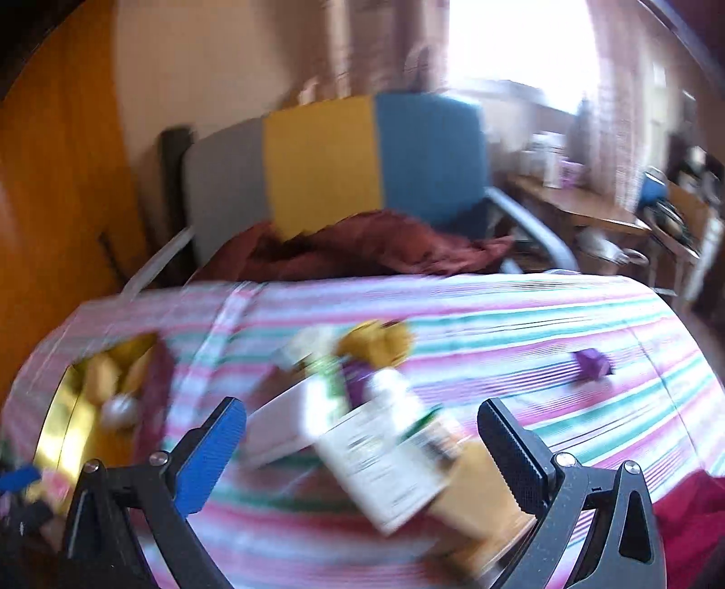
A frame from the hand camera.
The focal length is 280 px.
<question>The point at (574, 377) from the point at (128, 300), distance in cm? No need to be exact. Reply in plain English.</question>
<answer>My estimate is 90 cm.</answer>
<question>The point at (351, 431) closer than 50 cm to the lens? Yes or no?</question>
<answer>yes</answer>
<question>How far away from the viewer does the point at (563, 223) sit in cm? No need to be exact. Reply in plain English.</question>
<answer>Roughly 67 cm.</answer>
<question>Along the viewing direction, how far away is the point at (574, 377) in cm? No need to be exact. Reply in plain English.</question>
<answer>27 cm, roughly.</answer>
